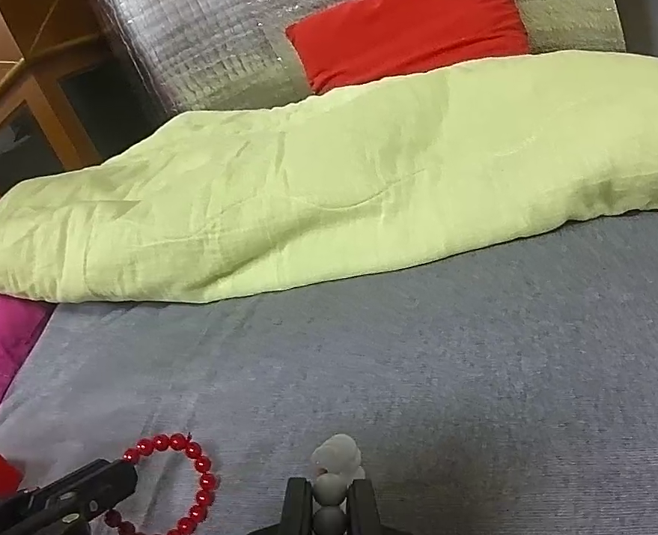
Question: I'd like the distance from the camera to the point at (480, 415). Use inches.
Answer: ~7.9 inches

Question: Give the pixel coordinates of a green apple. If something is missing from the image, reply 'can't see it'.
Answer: can't see it

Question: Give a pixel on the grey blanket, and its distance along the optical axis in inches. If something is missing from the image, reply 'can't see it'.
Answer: (541, 443), 6.9 inches

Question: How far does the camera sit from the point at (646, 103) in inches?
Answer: ~10.4 inches

